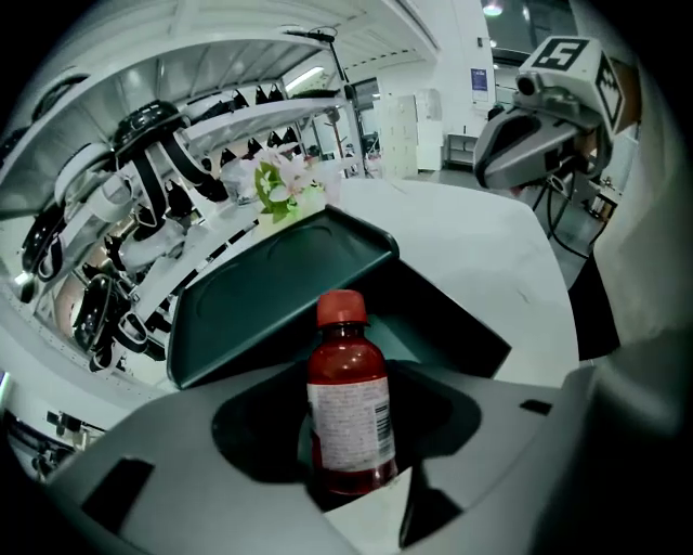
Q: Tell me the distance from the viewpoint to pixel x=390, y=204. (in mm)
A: Approximately 374 mm.
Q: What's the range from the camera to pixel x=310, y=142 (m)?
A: Approximately 4.625 m.
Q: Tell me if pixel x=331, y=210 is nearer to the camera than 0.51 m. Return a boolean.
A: True
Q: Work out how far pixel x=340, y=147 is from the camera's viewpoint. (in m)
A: Approximately 1.373 m.
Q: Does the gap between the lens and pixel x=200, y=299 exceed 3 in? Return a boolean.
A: True
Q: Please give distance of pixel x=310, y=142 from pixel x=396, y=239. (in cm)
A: Approximately 650.6 cm.
